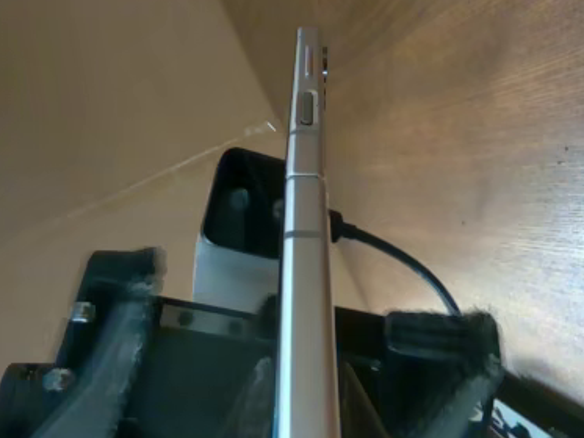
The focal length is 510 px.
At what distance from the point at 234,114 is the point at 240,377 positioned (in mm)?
721

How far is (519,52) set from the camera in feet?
0.85

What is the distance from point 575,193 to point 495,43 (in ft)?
0.31

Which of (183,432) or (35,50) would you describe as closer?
(183,432)

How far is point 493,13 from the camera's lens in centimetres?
26.1

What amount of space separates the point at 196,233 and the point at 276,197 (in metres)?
0.66

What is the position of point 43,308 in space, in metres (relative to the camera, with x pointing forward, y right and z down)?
(0.831, -0.396, 0.143)

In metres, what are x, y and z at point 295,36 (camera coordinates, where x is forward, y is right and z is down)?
(0.578, 0.004, -0.211)

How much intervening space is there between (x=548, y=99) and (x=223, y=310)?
0.19 meters

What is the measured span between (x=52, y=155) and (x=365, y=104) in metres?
0.57

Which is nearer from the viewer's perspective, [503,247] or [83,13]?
[503,247]

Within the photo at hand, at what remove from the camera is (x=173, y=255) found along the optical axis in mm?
857

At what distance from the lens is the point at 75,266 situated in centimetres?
83.9

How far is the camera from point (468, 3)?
0.906 feet

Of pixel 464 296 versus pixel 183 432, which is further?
pixel 464 296

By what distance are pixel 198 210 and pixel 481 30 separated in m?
0.65

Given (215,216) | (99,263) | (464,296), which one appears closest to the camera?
(99,263)

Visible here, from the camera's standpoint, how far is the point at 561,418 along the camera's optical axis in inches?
15.52

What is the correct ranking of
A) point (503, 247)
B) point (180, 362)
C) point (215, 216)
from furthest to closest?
point (503, 247)
point (215, 216)
point (180, 362)

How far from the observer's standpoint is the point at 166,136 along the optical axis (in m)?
0.85

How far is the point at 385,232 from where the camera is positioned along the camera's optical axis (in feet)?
1.98

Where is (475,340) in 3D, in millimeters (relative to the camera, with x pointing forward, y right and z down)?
(145, 53, 35)

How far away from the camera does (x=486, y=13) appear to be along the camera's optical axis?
0.874 feet
